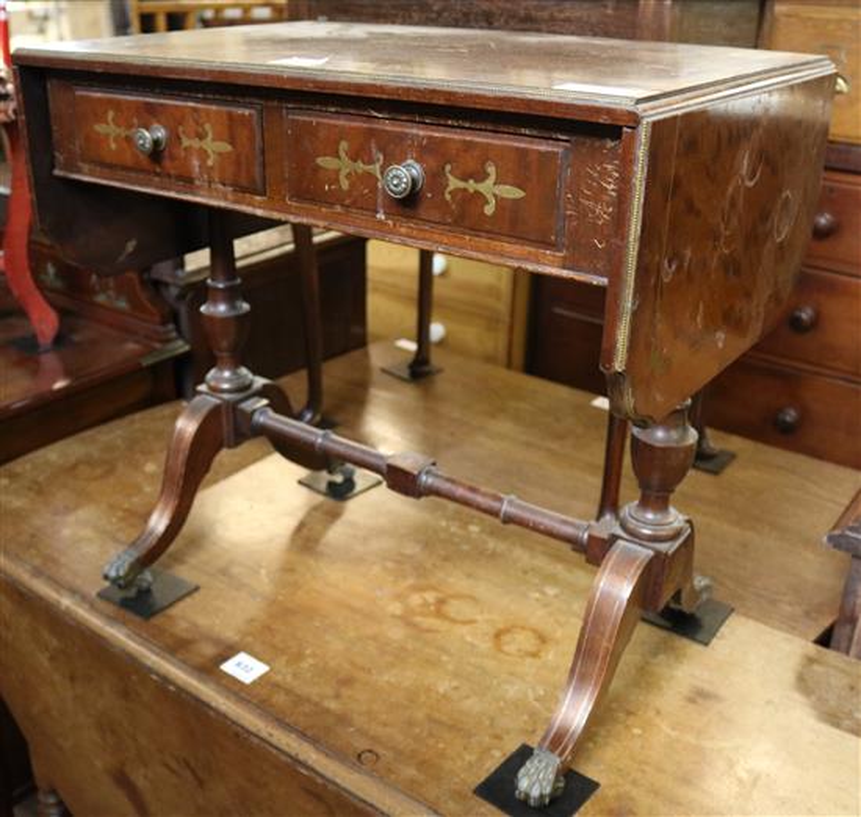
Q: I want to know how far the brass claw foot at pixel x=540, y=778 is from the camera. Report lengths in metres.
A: 1.589 m
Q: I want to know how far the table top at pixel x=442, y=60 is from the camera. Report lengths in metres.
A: 1.618 m
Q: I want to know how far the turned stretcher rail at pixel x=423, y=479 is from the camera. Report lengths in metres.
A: 1.833 m
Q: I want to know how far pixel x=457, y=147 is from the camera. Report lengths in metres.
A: 1.478 m
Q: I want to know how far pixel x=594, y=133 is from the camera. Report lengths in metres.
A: 1.405 m
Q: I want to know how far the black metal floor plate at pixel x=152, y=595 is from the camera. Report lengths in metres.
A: 1.921 m
